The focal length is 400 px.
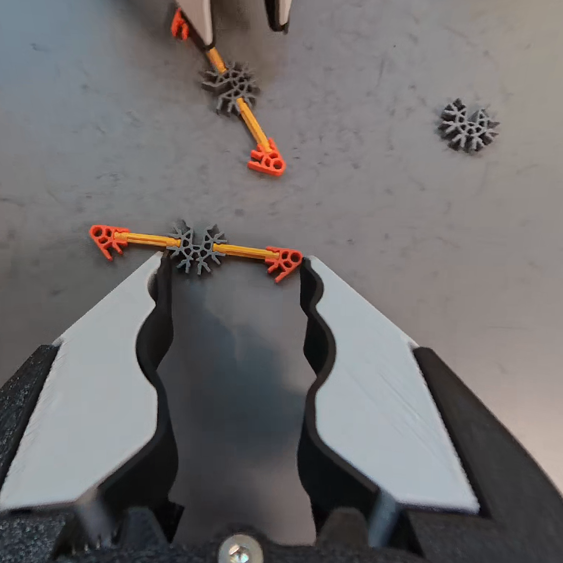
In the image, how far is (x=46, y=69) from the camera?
0.157 meters

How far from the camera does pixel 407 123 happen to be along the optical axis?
0.174m

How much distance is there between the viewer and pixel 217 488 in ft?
0.460

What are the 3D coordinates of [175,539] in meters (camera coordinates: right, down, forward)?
(-0.039, 0.094, 0.135)

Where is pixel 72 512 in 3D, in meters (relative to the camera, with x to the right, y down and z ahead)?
(-0.033, 0.036, 0.056)

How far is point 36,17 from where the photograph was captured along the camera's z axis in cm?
16.0

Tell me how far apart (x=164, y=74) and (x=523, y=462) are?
0.172m

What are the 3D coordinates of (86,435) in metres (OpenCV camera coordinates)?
(-0.036, 0.028, 0.067)

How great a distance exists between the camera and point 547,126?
181mm

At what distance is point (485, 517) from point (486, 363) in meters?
0.109

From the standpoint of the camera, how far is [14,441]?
0.212 feet

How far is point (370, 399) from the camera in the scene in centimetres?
8.1

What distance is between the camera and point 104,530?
60 mm

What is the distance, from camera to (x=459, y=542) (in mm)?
59
